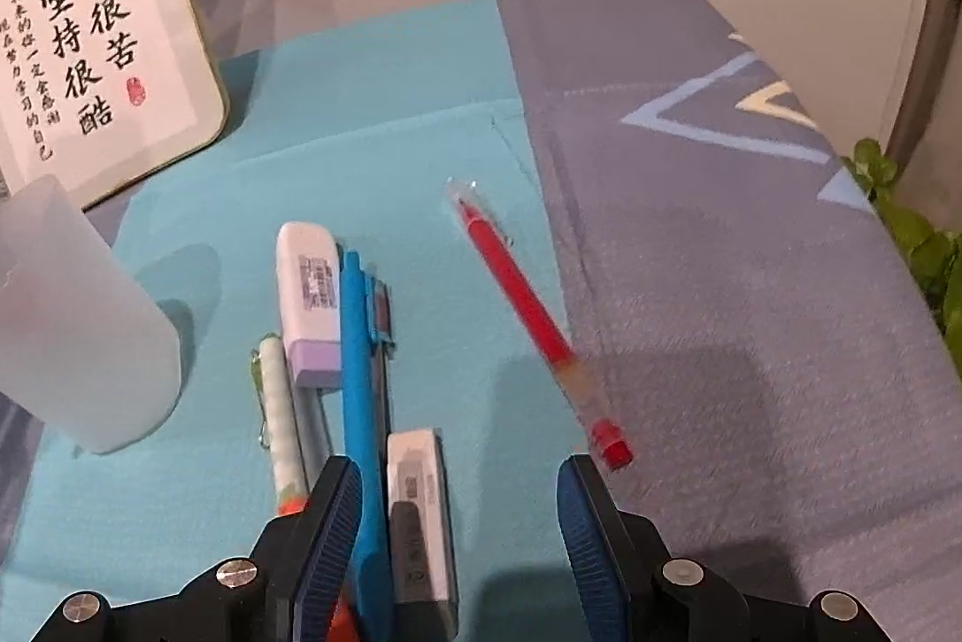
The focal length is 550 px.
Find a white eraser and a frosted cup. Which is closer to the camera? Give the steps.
White eraser: at (306, 252), depth ≈ 21.0 cm
Frosted cup: at (60, 328), depth ≈ 14.7 cm
Comparison: 14.7 < 21.0
Closer to the camera: frosted cup
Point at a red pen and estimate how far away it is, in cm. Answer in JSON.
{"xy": [566, 367], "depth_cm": 17.7}
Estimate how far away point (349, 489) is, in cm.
10.8
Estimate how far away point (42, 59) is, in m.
0.260
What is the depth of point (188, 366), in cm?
21.2
